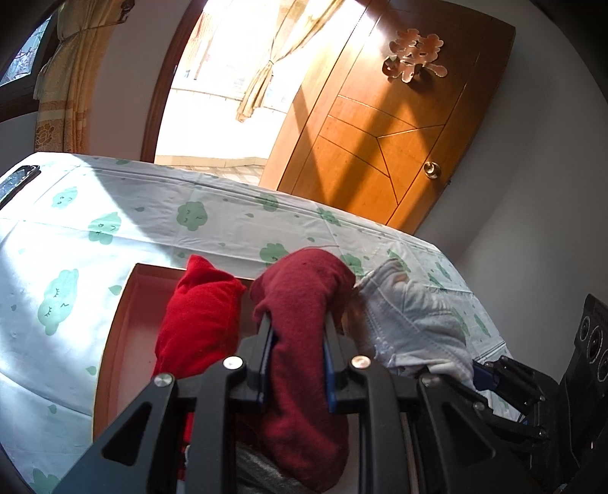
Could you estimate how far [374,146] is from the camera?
87.0cm

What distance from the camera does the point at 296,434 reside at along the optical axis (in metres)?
0.072

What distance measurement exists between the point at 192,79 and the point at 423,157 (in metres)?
2.140

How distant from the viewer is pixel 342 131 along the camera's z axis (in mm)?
958

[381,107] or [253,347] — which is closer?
[253,347]

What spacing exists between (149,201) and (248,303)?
8.01 inches

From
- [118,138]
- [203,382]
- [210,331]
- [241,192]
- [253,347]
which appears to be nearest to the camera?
[203,382]

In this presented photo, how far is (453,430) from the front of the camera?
0.155ft

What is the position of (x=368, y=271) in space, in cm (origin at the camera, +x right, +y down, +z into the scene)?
(11.2, 1.9, 35.6)

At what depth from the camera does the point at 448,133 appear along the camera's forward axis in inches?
25.06

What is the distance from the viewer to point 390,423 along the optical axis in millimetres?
50

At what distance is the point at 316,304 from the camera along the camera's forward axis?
0.110 metres

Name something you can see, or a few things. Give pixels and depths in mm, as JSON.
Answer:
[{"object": "bright red folded garment", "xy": [198, 323], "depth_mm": 123}, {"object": "shallow pinkish tray", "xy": [114, 327], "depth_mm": 116}]

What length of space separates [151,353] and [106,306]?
0.189ft

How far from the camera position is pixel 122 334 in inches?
5.02

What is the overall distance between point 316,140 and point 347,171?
0.875 ft

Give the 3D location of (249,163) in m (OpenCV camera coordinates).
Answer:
(-0.571, -1.148, 2.569)

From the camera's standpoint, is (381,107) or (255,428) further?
(381,107)
